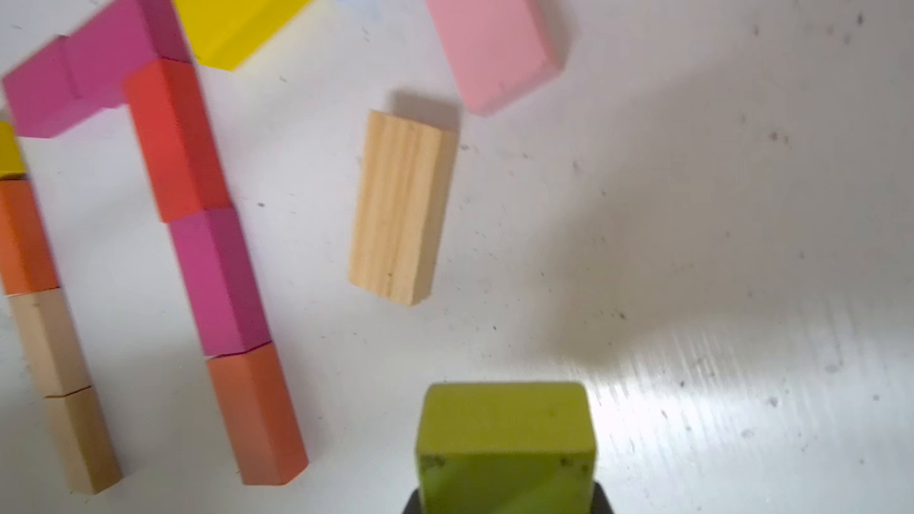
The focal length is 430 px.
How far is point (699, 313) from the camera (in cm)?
13.5
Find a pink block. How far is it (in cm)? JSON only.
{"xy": [502, 57], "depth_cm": 13.1}
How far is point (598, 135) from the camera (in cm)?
13.5
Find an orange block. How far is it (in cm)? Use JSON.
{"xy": [247, 375], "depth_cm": 18.9}
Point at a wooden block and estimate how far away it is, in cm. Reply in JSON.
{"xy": [408, 149], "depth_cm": 14.3}
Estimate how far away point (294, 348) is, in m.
0.193
